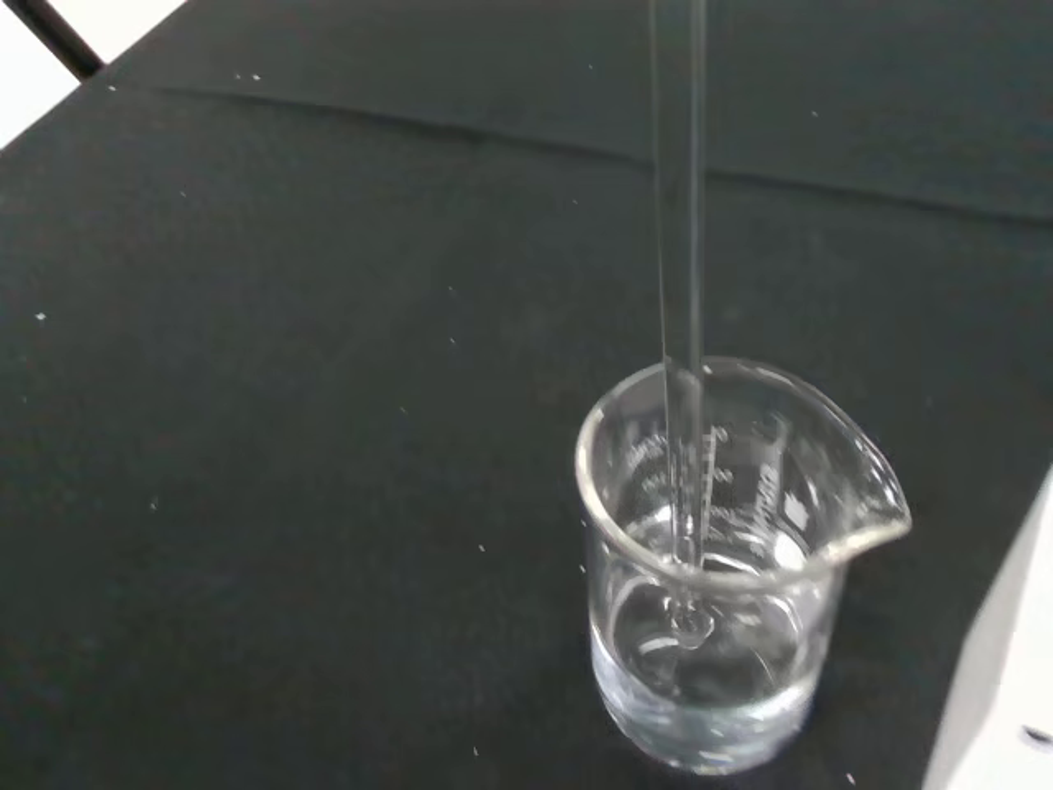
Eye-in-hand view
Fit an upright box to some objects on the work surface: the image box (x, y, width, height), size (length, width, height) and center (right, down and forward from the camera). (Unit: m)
- clear glass beaker: [576, 357, 334, 417], [0.069, 0.067, 0.099], [0.049, 0.048, 0.267] m

